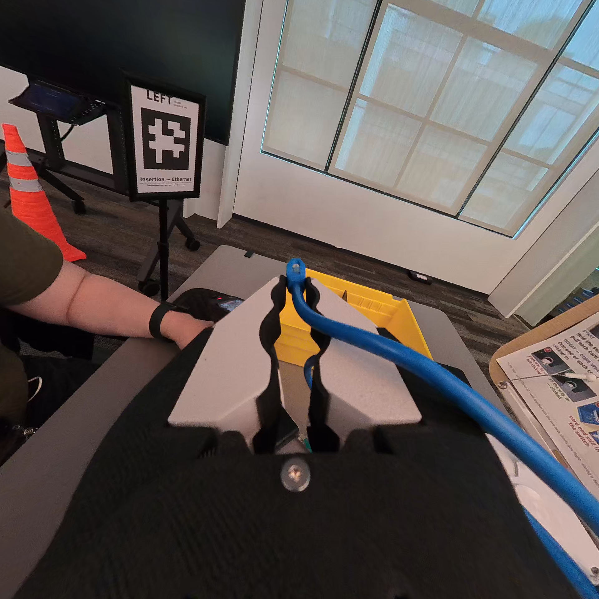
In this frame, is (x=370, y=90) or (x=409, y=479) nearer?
(x=409, y=479)

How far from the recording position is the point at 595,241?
2.481 metres

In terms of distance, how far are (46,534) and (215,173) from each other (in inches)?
108.68

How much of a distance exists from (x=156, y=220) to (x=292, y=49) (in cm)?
193.2

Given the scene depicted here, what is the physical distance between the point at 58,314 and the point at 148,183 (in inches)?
20.76

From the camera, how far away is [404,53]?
84.97 inches

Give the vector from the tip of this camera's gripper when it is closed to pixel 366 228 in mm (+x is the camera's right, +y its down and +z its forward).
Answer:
(771, -808, 2736)

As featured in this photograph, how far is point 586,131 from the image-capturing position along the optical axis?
2.322 m

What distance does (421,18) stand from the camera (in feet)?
6.693

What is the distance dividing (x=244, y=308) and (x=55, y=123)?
2111 mm

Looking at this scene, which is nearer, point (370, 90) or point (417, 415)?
point (417, 415)

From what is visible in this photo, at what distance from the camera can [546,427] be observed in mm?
312

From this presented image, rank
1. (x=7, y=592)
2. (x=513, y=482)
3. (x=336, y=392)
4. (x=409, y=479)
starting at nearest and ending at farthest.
(x=409, y=479)
(x=336, y=392)
(x=7, y=592)
(x=513, y=482)

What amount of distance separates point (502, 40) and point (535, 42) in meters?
0.264

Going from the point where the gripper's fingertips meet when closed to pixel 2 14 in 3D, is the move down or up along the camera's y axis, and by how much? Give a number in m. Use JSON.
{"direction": "up", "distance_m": 1.231}

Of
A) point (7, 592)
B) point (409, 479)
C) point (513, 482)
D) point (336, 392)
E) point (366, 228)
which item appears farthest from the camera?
point (366, 228)

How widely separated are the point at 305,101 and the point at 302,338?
2.761m

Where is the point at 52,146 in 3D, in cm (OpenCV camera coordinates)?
(-142.3, -88.0, 144.8)

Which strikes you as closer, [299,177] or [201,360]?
[201,360]

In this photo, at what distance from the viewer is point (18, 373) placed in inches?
15.49

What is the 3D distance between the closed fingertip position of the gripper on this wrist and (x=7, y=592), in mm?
343

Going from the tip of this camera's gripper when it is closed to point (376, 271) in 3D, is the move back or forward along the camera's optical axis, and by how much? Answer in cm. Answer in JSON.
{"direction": "forward", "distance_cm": 273.8}

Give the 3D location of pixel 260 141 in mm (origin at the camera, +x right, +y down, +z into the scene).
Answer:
(-391, -1589, 2532)

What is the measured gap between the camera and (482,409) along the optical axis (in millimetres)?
61

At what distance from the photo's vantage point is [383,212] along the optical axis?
9.134 ft

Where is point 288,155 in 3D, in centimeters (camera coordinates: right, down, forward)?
(-11.2, -150.6, 262.3)

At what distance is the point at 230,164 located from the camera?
238.4 cm
